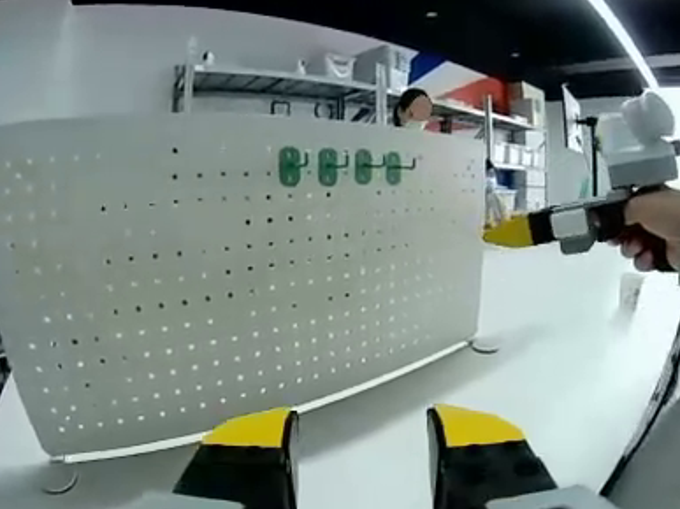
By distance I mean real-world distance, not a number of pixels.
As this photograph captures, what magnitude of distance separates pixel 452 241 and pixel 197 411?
450 millimetres

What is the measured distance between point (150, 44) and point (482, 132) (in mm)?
3576

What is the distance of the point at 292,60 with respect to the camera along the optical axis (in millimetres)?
2931

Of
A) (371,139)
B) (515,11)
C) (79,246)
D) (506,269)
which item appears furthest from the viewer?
(515,11)

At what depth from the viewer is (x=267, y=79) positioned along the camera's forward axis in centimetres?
245.7

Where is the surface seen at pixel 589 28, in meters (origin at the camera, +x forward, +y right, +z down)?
(2.941, 2.828, -2.551)

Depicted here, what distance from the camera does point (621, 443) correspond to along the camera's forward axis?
1.017 feet

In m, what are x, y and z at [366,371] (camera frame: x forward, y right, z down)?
(0.522, 0.037, 0.170)

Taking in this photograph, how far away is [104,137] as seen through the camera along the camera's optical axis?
294 millimetres

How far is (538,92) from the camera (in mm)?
4359

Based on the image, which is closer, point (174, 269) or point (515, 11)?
point (174, 269)

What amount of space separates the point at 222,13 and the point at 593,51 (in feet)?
14.556

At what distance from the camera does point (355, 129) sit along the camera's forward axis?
1.470ft

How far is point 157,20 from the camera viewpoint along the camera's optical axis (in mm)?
2222

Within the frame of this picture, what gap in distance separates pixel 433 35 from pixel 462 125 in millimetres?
1152

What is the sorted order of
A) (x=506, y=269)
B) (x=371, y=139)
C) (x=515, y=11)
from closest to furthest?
(x=371, y=139)
(x=506, y=269)
(x=515, y=11)

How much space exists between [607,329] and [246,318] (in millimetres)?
710

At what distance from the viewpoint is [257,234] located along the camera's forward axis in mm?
400

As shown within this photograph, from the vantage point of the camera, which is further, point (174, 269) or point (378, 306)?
point (378, 306)

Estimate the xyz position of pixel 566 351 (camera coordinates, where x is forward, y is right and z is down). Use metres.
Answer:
(0.568, 0.406, 0.182)

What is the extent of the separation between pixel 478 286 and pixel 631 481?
1.467ft

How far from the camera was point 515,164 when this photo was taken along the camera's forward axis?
12.692ft

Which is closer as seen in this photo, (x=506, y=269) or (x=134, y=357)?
(x=134, y=357)
